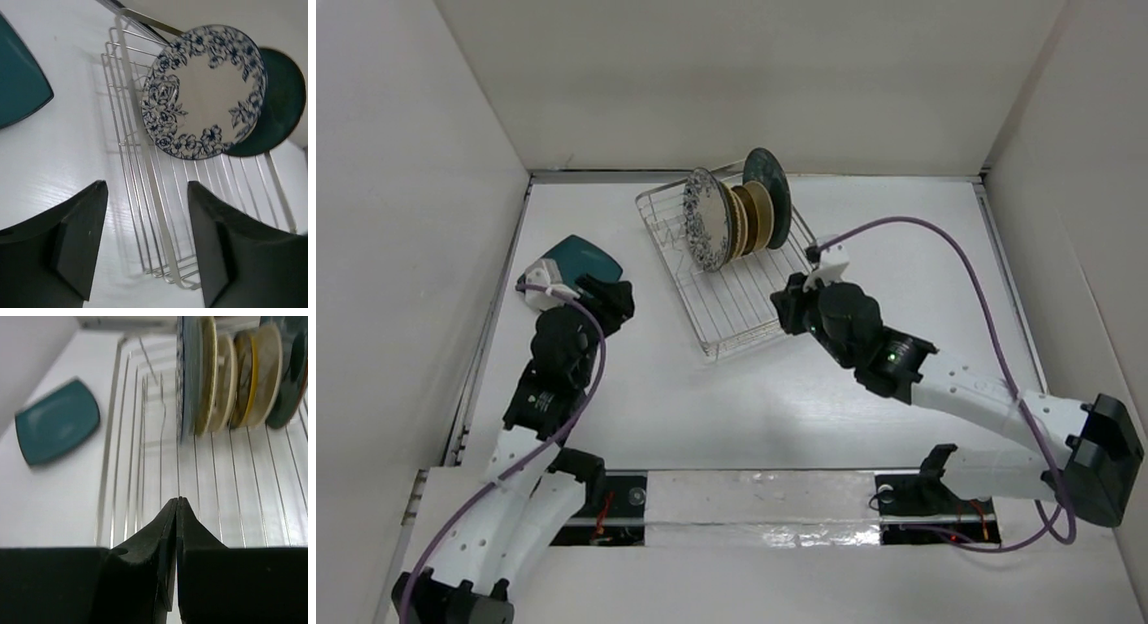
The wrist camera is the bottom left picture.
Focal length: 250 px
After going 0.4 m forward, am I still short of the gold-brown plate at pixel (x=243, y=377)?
nope
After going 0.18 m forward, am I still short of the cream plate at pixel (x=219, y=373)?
yep
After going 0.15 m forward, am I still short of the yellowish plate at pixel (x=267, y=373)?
yep
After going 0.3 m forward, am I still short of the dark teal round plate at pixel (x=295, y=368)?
nope
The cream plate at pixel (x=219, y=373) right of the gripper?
yep
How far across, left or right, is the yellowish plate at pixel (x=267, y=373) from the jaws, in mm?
right 109 mm
